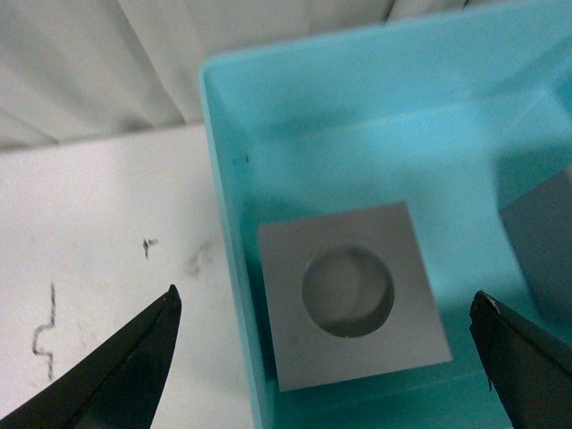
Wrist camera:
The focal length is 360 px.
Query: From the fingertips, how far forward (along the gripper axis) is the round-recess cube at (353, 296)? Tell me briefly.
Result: Around 7.7 centimetres forward.
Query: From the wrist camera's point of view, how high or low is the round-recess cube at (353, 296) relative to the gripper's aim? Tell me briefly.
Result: Move 7.0 centimetres down.
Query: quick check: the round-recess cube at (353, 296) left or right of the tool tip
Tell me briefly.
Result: That's right.
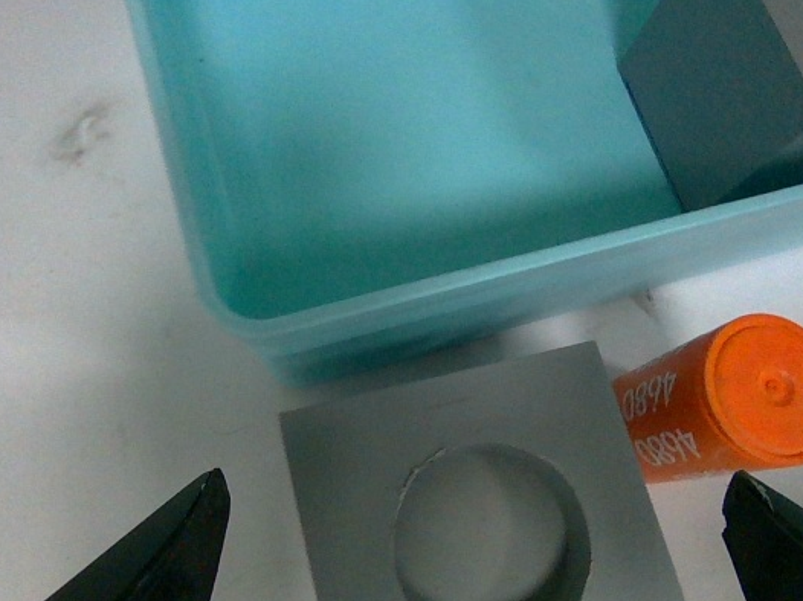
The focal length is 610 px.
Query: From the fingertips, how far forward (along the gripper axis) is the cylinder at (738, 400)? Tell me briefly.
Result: Around 6.2 centimetres forward.
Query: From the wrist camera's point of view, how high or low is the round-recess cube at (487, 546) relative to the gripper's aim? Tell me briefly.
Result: Move 4.8 centimetres down.
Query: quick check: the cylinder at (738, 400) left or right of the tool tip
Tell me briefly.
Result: That's right.
